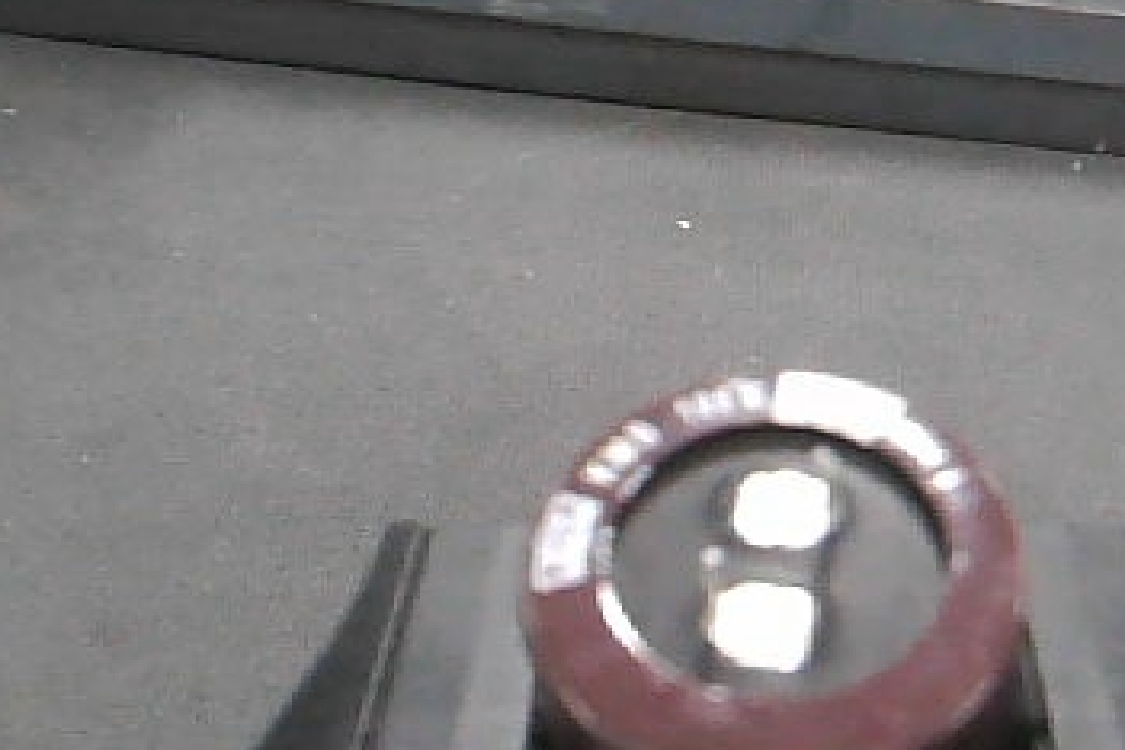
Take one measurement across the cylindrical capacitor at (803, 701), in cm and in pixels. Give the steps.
Real size ≈ 2.7 cm
Opposite edges: (540, 701), (1014, 701)
Size in the image = 1014 − 540 = 474 px
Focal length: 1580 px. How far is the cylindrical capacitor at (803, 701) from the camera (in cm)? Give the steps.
Depth = focal length × real size ÷ size in the image = 1580 × 2.7 ÷ 474 = 9.0 cm
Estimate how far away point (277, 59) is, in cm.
78.0
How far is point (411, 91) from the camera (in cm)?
77.1
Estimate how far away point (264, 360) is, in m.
0.57
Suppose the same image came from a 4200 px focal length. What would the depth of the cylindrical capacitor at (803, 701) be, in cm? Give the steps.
Depth = focal length × real size ÷ size in the image = 4200 × 2.7 ÷ 474 = 23.9 cm
